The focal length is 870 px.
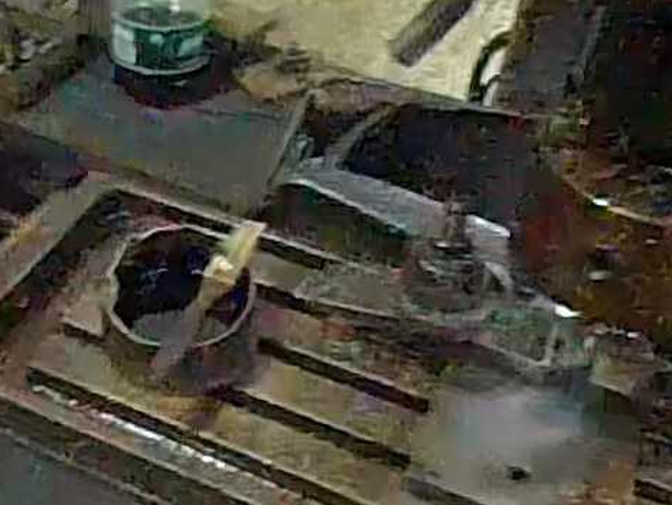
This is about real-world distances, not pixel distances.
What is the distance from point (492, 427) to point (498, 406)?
1.5 centimetres

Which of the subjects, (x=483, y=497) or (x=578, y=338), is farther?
(x=578, y=338)

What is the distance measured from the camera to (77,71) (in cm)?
165.5

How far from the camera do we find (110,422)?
576mm

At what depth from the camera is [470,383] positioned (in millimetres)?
580

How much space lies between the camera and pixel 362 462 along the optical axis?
55.7 cm

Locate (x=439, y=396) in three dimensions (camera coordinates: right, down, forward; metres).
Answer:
(0.068, 0.096, 0.584)

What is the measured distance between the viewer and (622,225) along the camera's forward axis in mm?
570

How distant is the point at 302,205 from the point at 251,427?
0.235 metres

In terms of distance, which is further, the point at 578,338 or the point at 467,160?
the point at 467,160

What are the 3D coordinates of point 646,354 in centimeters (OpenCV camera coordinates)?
(19.6, 6.5, 56.9)

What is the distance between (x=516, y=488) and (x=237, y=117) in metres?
1.235

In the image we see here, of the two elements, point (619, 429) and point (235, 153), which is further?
point (235, 153)

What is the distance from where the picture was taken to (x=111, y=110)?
1649mm

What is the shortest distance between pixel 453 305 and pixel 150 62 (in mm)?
1142

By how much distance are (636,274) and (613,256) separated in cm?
1.8

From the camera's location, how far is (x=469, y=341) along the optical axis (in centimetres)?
58.0

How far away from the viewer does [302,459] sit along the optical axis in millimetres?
553

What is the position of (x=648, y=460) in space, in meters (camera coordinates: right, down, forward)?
(0.196, 0.132, 0.564)

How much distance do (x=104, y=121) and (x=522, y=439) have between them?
127.2 centimetres

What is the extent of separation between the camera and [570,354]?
0.577 meters

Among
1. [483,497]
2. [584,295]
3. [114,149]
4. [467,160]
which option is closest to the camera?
[483,497]

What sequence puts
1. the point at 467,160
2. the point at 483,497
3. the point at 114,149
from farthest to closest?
the point at 114,149 > the point at 467,160 > the point at 483,497
